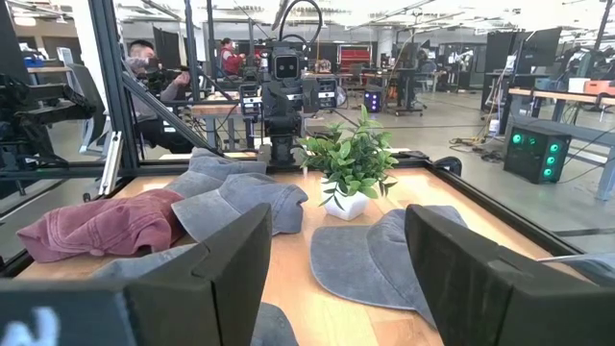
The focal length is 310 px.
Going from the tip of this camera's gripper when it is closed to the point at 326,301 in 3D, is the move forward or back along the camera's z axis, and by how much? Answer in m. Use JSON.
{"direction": "forward", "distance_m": 0.245}

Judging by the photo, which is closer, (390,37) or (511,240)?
(511,240)

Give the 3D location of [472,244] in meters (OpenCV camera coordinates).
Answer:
(0.040, 0.017, 0.076)

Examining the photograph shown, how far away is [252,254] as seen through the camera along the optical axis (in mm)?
85

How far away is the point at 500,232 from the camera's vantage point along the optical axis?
494 millimetres

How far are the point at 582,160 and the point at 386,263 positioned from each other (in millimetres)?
4060

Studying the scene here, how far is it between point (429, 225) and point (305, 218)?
46.6cm

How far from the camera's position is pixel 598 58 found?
9.012ft

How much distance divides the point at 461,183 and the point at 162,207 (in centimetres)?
57.8

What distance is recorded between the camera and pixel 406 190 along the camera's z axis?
26.06 inches

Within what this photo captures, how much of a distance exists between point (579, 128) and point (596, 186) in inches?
24.31

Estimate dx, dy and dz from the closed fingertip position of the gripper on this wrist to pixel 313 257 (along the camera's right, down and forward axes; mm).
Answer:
(-1, 90, 293)

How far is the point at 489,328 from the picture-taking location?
6.5 cm

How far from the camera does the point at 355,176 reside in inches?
20.04

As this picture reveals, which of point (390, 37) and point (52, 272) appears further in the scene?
point (390, 37)

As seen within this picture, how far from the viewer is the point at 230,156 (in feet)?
2.854

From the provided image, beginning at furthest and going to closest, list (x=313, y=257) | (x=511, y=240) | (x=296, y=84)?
(x=296, y=84) > (x=511, y=240) > (x=313, y=257)

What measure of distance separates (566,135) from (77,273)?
13.359ft

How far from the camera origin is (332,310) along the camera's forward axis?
340 millimetres

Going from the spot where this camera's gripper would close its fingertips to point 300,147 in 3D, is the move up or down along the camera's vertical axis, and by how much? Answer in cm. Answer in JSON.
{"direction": "up", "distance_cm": 8.2}

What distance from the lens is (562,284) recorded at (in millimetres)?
58

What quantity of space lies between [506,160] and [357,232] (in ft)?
13.221

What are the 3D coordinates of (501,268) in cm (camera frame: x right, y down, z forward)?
(4.1, 2.0, 6.5)

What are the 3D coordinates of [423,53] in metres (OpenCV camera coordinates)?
(1.733, -1.767, 4.608)

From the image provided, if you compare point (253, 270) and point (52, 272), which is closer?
point (253, 270)

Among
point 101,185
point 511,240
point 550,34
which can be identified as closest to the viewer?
point 511,240

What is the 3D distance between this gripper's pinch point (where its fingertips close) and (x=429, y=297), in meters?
0.036
